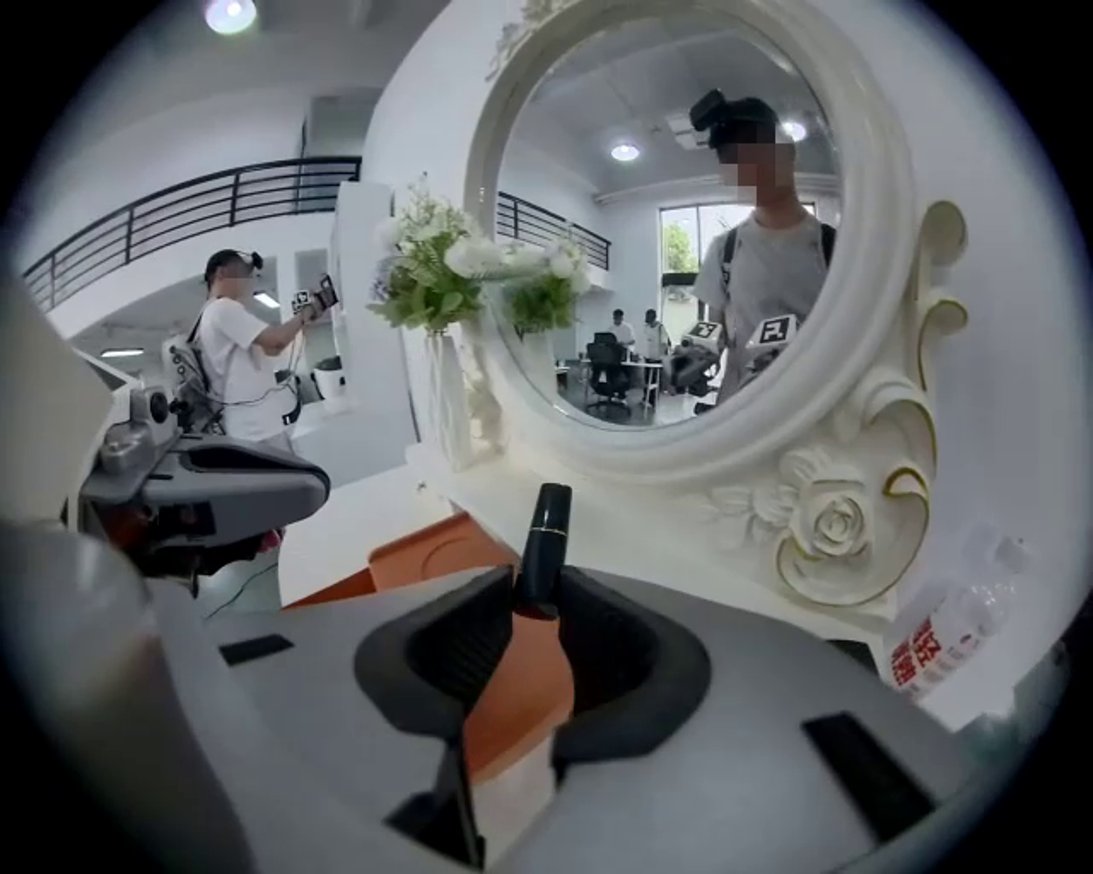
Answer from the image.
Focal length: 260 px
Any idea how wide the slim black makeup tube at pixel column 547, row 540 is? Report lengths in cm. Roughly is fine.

2 cm.

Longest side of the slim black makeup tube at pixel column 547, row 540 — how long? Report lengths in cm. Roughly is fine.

7 cm.

